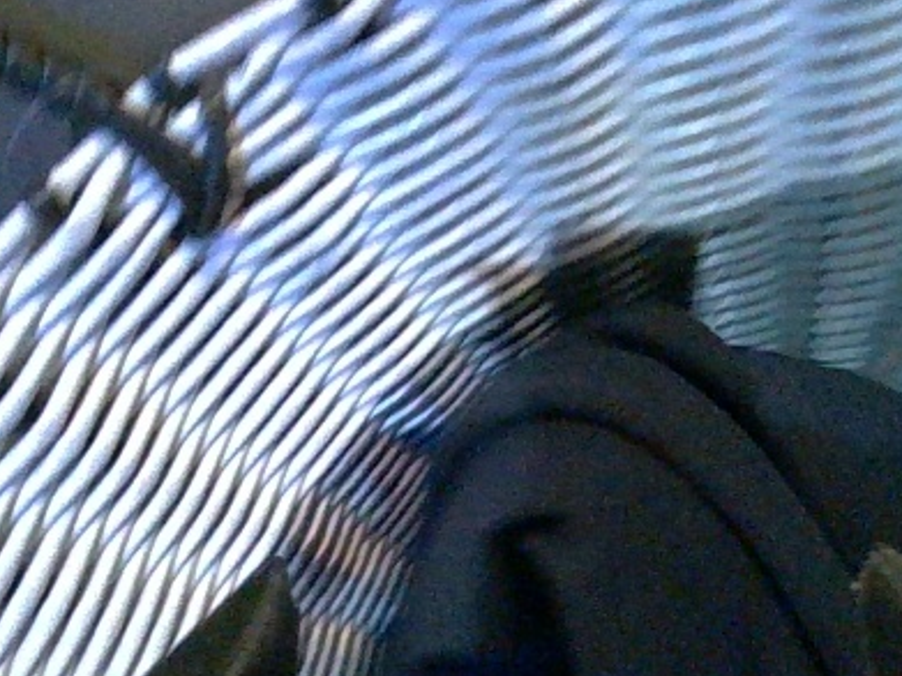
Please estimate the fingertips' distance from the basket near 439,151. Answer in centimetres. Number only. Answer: 13.7
